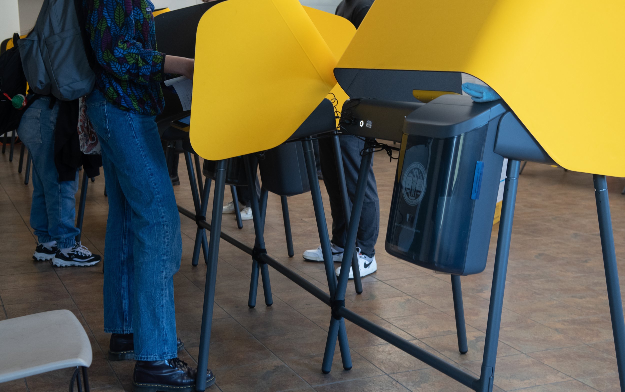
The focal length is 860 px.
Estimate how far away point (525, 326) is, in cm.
353.6
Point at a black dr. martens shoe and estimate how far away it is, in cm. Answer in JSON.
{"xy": [126, 347], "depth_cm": 319.8}
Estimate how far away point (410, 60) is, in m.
2.575
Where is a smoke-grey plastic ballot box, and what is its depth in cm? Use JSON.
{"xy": [447, 185], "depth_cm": 248.6}
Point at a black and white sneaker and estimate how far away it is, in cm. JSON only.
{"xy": [75, 257], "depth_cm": 420.1}
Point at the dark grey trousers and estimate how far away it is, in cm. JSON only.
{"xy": [350, 180], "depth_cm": 409.2}
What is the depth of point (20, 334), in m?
2.363
